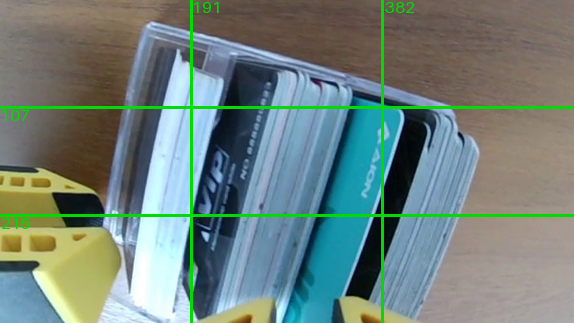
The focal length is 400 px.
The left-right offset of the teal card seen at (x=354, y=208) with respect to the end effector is 0.6 cm right.
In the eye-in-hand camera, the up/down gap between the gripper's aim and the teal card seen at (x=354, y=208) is 1.8 cm up.
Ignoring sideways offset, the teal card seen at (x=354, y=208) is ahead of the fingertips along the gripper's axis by 1.5 cm.
